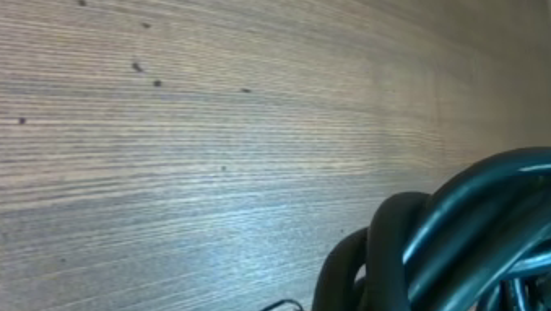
Prompt: Depth-wise, how much farther is the point at (516, 46) than the point at (246, 72)? Tell me briefly.
Response: Roughly 35.6 cm farther from the camera.

Prompt: Depth-wise, how much farther is the point at (399, 118) than the point at (166, 56)? Tell me briefly.
Response: Roughly 15.6 cm farther from the camera.

Prompt: Depth-wise, how much farther is the point at (345, 142) than the point at (221, 98)? Tell me briefly.
Response: Roughly 7.5 cm farther from the camera.

Prompt: is the camera less than 90 cm away from the point at (303, 93)
Response: yes

Prompt: Determine the distance from the point at (166, 56) to the point at (516, 46). Tell me briefly.
Response: Looks like 57.6 cm.

Prompt: Estimate the true distance between the point at (246, 72) and the point at (221, 98). Tell me briefly.
Response: The distance is about 3.0 cm.

